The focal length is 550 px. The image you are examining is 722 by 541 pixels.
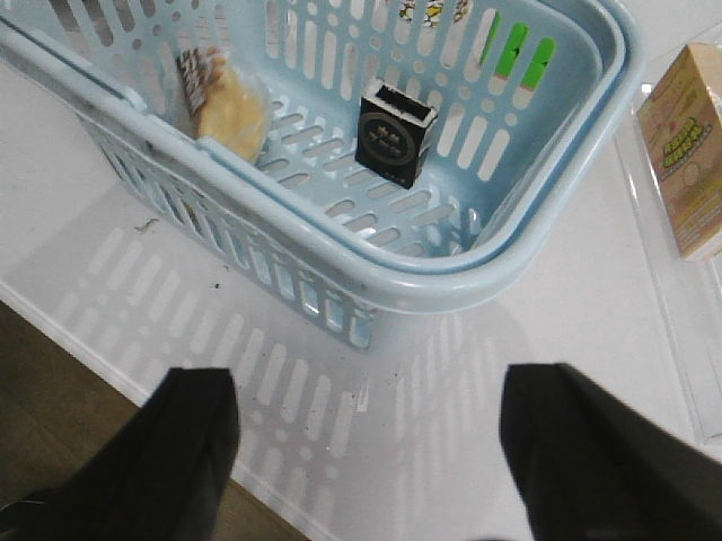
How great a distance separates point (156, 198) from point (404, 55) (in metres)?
0.203

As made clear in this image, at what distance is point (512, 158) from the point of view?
39.7 centimetres

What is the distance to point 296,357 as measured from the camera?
1.262 feet

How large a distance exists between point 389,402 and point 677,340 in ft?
0.729

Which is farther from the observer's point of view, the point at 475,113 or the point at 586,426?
the point at 475,113

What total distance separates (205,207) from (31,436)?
1.035m

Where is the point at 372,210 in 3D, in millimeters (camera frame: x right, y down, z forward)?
(12, -37, 439)

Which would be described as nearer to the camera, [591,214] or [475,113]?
[475,113]

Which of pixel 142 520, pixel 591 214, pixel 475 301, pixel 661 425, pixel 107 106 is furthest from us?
pixel 591 214

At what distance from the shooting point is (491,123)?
394mm

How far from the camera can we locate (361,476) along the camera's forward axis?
353mm

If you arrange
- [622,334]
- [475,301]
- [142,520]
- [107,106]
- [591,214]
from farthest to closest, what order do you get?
[591,214], [622,334], [107,106], [475,301], [142,520]

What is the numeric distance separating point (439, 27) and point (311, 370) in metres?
0.244

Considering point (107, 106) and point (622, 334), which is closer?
point (107, 106)

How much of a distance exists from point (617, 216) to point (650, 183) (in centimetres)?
5.0

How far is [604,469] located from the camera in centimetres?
8.0

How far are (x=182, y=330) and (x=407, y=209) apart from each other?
19.4cm

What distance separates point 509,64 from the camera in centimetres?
36.5

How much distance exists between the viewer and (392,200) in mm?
446

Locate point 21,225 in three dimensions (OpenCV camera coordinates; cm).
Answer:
(-24.8, -2.3, 41.5)

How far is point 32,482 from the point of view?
1.071 meters

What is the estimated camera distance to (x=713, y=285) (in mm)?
441

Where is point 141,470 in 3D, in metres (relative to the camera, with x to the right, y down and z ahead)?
(-0.031, 0.030, 0.080)
